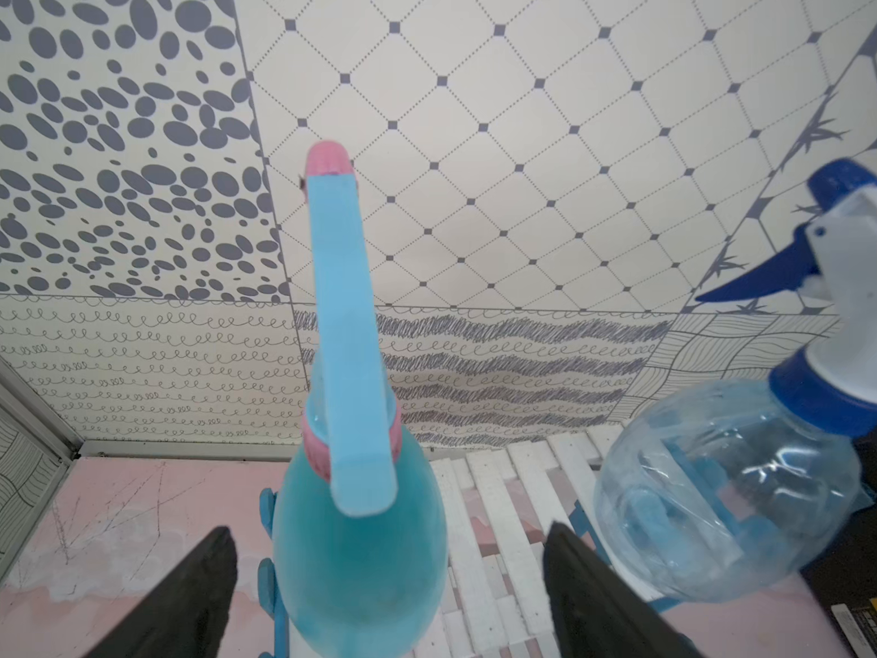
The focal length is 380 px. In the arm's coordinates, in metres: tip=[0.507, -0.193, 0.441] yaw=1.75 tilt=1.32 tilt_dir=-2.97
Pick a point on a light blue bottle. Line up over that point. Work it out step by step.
Light blue bottle: pixel (730, 481)
Going straight down, the gripper lands at: (389, 545)
Gap right in the picture: about 0.146 m
Gap up in the picture: about 0.043 m
Picture right, in the arm's axes = (cos(yaw), sin(yaw)) = (cos(1.75), sin(1.75)) = (-0.178, 0.984)
Picture up, in the arm's axes = (-sin(yaw), cos(yaw)) = (-0.984, -0.178)
Move = gap right * picture right + gap up * picture up = 0.146 * (-0.178, 0.984) + 0.043 * (-0.984, -0.178) = (-0.068, 0.136) m
New position = tip + move = (0.507, -0.193) + (-0.068, 0.136) = (0.439, -0.057) m
Distance to move = sqrt((-0.068)^2 + 0.136^2) = 0.152 m
Lined up before the move (within 0.02 m)? 0.152 >= 0.02, so no
